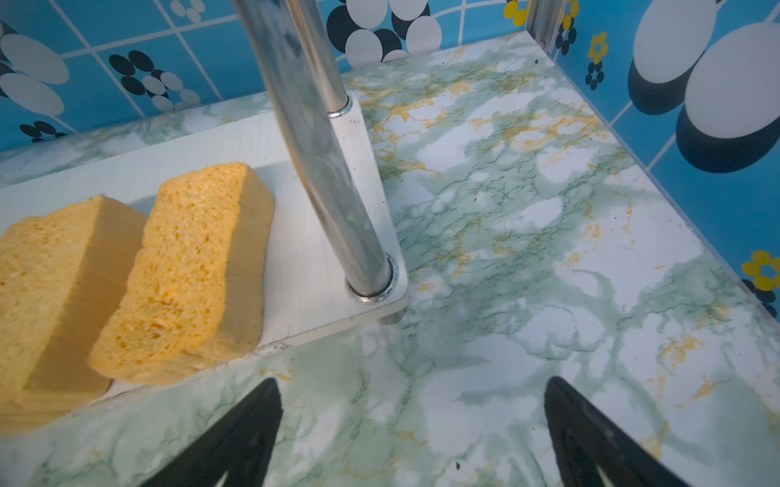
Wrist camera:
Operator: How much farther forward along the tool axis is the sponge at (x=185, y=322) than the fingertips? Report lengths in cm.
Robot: 3.4
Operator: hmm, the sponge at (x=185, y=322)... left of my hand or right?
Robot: left
